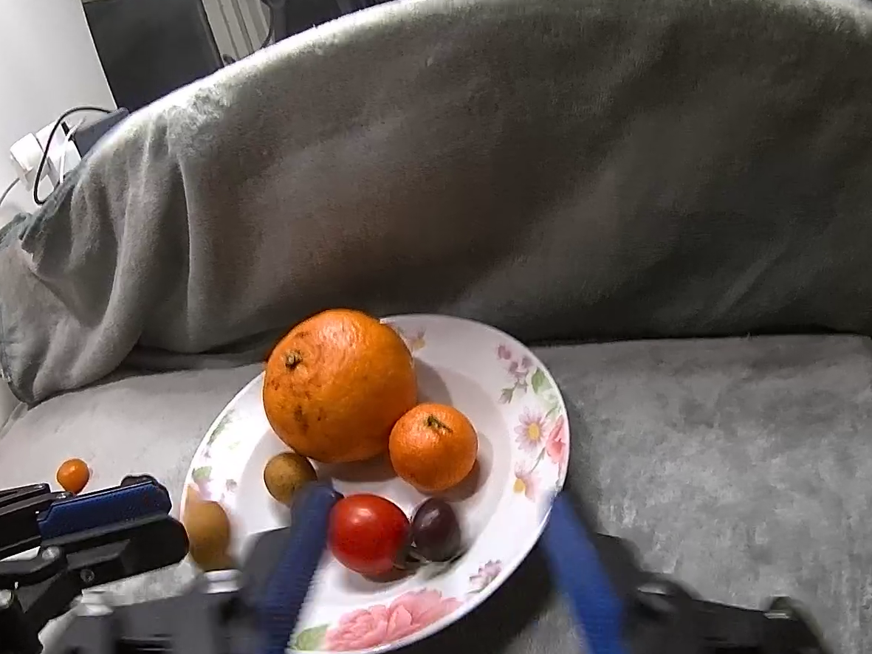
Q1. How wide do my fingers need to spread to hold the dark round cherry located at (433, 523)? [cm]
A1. 1.8 centimetres.

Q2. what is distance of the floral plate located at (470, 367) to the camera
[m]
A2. 0.226 metres.

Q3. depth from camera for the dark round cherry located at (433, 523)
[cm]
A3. 16.0 centimetres.

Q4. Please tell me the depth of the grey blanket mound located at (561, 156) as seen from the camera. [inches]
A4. 7.2 inches.

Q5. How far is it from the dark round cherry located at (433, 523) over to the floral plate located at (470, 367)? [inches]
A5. 3.6 inches.

